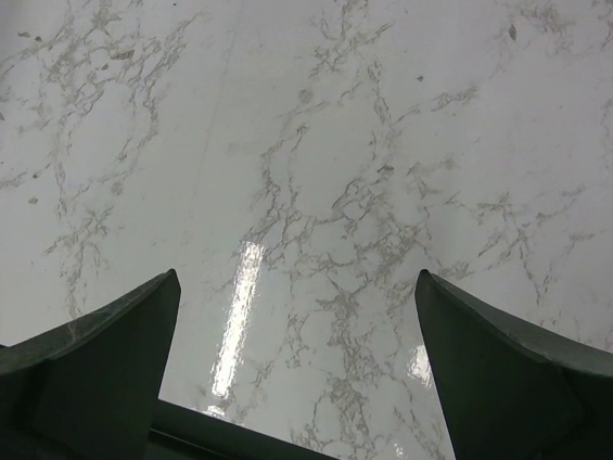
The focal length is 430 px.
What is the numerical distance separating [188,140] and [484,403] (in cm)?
34.5

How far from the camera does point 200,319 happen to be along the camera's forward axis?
14.15 inches

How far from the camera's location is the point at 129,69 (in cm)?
40.6

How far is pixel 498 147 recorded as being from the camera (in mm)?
329

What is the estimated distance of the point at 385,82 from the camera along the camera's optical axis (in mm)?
354

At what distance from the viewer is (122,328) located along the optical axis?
102 millimetres

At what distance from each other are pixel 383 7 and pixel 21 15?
15.10 inches

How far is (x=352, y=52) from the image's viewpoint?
1.194 ft

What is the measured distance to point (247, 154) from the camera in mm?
370

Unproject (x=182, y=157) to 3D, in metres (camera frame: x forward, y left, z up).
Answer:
(0.382, 0.112, 0.066)

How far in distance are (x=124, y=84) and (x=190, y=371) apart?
0.910ft

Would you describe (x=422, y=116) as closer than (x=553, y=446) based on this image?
No

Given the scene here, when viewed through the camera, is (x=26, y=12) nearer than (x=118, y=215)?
No

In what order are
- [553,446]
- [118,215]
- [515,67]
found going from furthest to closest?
1. [118,215]
2. [515,67]
3. [553,446]

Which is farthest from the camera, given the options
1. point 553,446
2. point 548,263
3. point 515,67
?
point 515,67

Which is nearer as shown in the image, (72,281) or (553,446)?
(553,446)

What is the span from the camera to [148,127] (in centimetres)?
39.4

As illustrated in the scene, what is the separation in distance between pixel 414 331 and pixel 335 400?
0.268 ft

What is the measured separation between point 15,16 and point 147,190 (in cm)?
26.2

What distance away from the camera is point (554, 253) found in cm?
31.2

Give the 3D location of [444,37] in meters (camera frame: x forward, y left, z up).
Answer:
(0.349, -0.114, 0.160)

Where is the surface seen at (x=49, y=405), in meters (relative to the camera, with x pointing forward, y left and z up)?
(0.073, 0.045, -0.031)

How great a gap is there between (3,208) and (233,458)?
1.073ft
